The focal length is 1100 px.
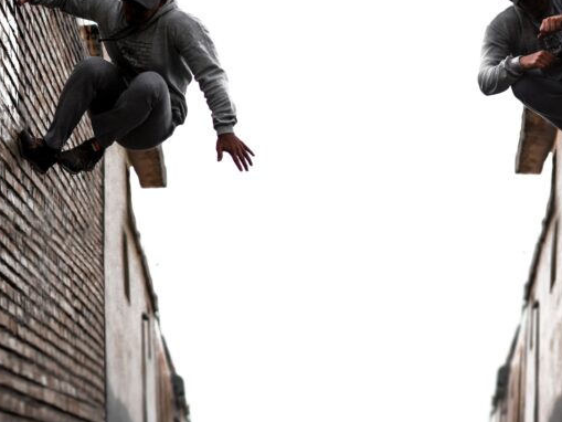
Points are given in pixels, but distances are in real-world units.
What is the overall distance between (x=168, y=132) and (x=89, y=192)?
116 inches

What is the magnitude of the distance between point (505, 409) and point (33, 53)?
38.4ft

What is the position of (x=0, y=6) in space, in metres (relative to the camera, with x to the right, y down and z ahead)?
(-1.42, -1.04, 5.62)

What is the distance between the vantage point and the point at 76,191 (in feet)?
27.0

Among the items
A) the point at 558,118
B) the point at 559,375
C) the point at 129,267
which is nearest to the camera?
the point at 558,118

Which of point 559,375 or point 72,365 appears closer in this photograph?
point 72,365

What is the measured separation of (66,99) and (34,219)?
0.99 meters

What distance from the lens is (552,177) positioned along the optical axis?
11.0m

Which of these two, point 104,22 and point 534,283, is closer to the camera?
point 104,22

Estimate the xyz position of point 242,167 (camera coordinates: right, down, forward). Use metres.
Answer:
(-0.19, -0.22, 5.52)

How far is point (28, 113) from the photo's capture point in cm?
640

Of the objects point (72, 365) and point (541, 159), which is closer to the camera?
point (72, 365)

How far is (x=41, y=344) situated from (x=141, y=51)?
2001mm

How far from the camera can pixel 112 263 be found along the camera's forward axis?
33.7 feet

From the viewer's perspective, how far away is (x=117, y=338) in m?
10.6

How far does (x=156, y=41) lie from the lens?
5.79 m

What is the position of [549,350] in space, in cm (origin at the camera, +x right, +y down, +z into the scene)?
(276, 144, 1129)

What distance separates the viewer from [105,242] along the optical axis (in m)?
9.73

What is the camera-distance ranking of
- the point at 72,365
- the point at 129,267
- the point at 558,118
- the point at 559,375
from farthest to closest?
the point at 129,267
the point at 559,375
the point at 72,365
the point at 558,118

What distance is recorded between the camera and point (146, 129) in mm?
6006

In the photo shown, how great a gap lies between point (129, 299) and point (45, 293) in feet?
17.3

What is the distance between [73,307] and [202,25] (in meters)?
3.03

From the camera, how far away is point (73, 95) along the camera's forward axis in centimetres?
584
